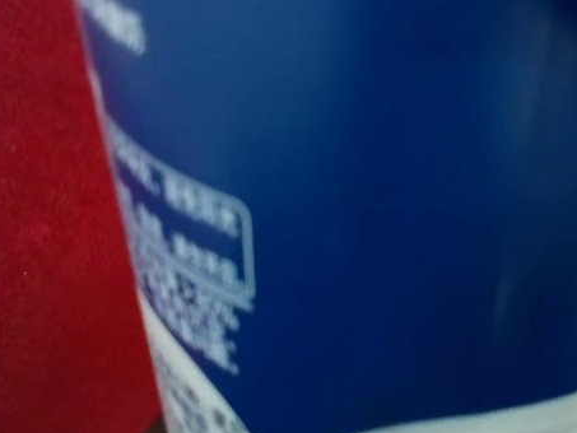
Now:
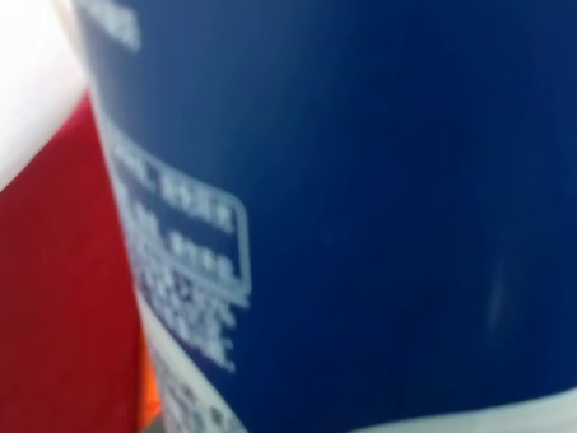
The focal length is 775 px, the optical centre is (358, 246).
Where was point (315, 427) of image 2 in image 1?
moved
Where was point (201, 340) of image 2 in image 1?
moved
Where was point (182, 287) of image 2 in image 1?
moved
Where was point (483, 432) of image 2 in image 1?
moved
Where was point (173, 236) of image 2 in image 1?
moved
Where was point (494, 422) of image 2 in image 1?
moved
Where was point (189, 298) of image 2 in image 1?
moved
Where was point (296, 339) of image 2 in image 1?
moved
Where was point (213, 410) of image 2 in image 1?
moved
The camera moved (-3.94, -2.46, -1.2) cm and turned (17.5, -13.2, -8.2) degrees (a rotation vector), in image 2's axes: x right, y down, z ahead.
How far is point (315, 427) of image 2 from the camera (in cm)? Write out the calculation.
Same point in image 1: it moved, so can't triangulate
Depth by eye ≈ 6.5 cm
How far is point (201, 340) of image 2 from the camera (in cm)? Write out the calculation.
Same point in image 1: it moved, so can't triangulate
Depth by eye ≈ 6.6 cm
